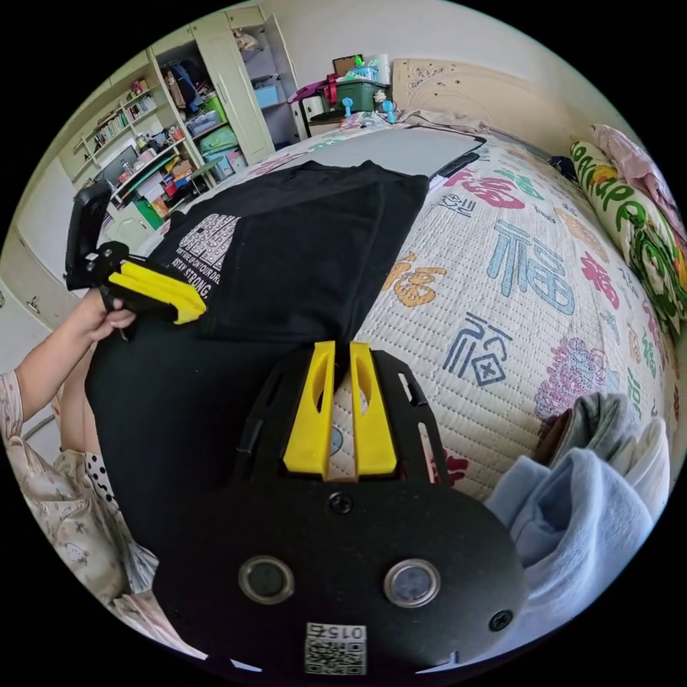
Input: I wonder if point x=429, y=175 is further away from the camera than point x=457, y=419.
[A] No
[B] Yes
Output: B
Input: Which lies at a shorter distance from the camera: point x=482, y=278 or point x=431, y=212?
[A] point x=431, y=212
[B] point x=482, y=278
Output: B
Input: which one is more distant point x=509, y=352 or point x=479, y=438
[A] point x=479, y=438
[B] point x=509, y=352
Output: B
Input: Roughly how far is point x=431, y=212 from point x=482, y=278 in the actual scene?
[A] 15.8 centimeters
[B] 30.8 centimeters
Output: A
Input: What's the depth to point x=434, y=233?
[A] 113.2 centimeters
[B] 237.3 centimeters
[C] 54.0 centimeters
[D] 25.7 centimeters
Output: D
